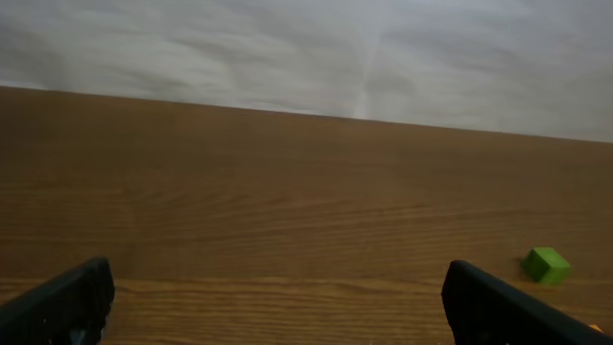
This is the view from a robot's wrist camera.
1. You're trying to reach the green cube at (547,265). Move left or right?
right
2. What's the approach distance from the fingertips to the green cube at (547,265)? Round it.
20 cm
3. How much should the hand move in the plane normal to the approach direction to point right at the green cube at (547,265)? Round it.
28 cm to the right, 19 cm down
